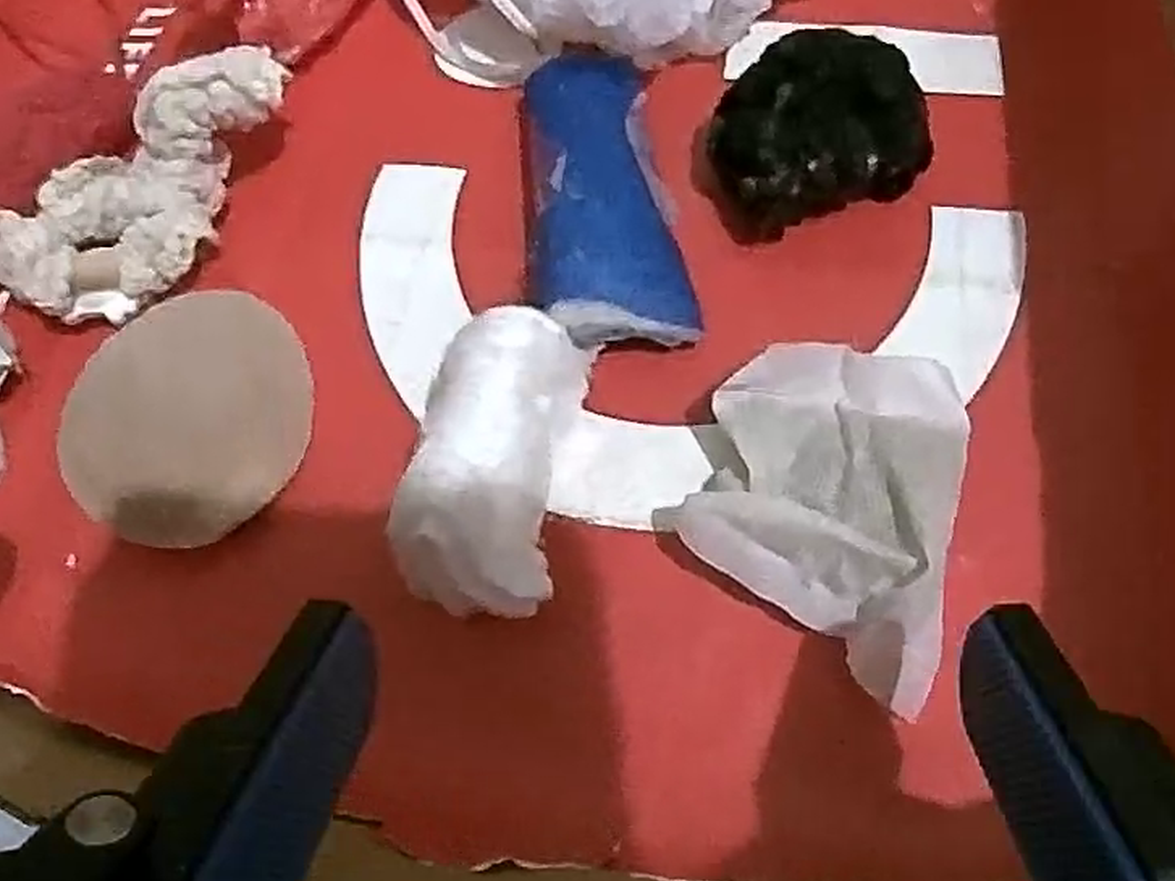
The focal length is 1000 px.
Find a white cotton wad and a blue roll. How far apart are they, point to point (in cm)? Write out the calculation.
White cotton wad: at (467, 513), depth ≈ 14.3 cm
Blue roll: at (602, 251), depth ≈ 17.5 cm
Offset across the image ≈ 4.5 cm
Depth offset = 17.5 - 14.3 = 3.2 cm
Distance = √(offset across the image² + depth offset²) = √(4.5² + 3.2²) = 5.5 cm
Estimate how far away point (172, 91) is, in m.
0.186
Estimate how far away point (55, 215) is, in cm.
18.9
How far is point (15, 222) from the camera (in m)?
0.179
